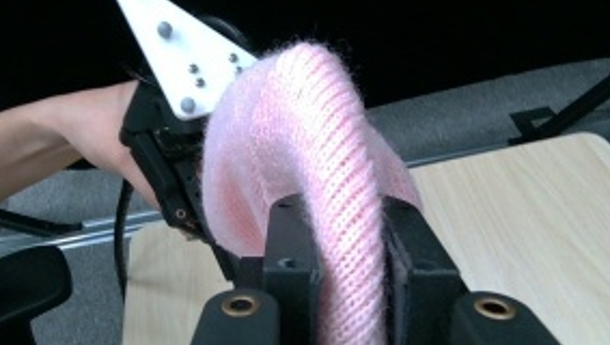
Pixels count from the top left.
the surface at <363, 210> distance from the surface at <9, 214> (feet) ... 5
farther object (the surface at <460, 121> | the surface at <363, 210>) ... surface at <460, 121>
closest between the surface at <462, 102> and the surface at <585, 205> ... surface at <585, 205>
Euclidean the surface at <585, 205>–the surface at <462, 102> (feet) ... 4
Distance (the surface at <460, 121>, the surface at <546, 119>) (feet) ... 1
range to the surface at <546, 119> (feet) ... 5
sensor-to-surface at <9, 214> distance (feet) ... 4
